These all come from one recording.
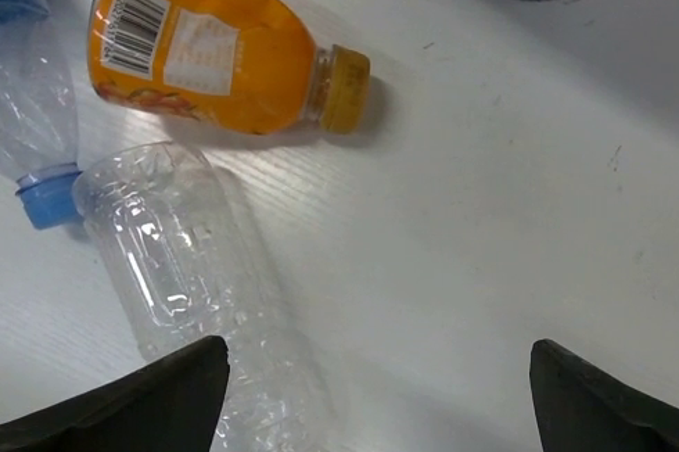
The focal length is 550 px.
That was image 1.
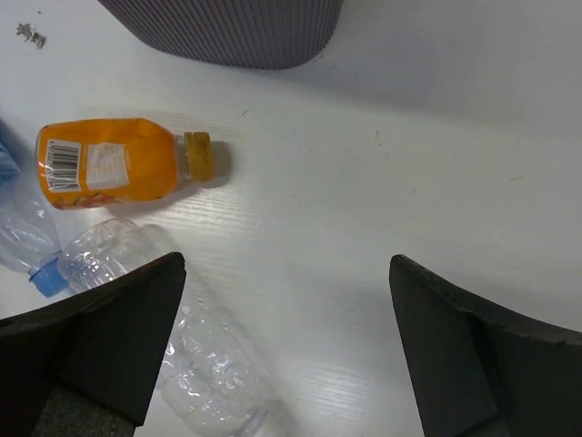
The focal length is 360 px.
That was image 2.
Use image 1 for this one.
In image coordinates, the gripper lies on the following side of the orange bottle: right.
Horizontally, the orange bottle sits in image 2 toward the left.
